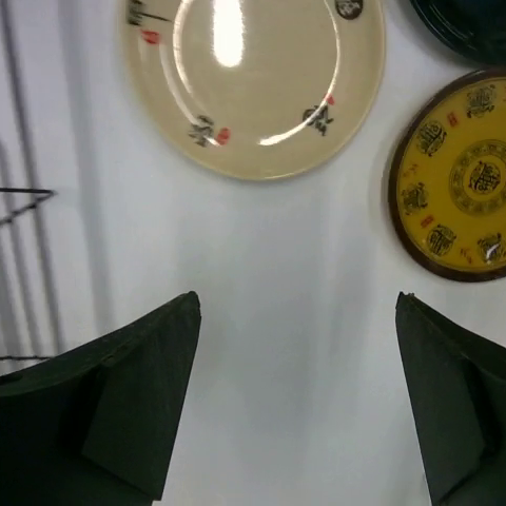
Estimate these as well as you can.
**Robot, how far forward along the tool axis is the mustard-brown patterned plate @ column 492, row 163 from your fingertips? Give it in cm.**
15.5 centimetres.

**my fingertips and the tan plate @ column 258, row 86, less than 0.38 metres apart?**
Yep.

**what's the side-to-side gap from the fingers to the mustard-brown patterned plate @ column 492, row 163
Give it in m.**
Right by 0.135 metres.

